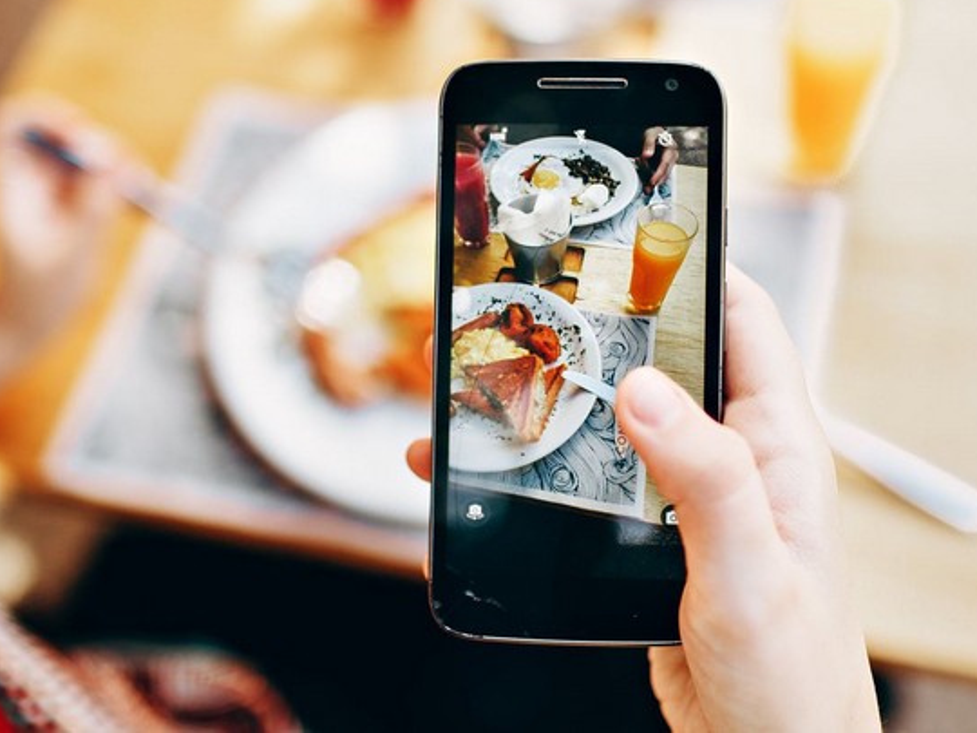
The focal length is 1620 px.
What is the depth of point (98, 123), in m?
0.558
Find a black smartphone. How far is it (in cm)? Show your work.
Pixel: (565, 337)
Opposite edges: (538, 641), (592, 66)
Size in pixels = √((592 - 538)² + (641 - 66)²) = 578 px
Real size ≈ 14.5 cm
Depth = focal length · real size / size in pixels = 1620 · 14.5 / 578 = 40.6 cm
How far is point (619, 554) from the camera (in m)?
0.403
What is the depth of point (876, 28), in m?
0.518
